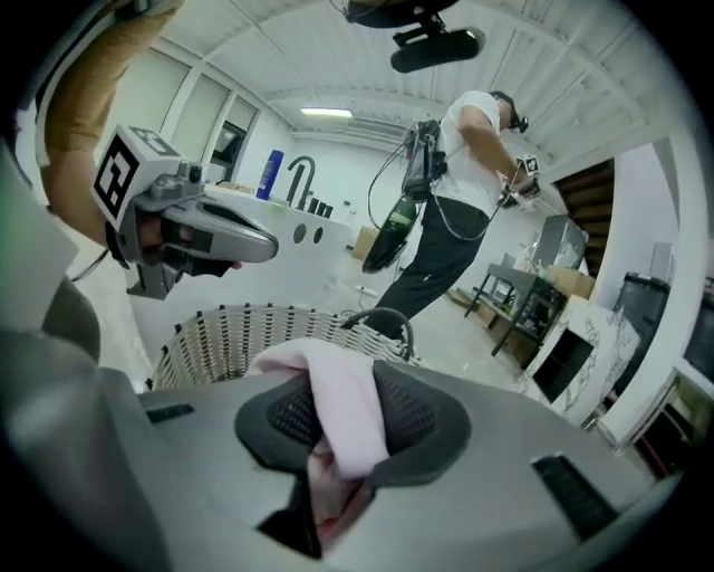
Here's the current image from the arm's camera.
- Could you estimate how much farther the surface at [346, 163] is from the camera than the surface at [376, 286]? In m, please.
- 1.69 meters
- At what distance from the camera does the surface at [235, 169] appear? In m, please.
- 2.98 meters
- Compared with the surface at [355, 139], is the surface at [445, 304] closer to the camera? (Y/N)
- Y
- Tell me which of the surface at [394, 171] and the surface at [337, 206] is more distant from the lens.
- the surface at [337, 206]
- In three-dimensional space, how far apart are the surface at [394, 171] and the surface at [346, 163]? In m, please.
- 1.22 meters
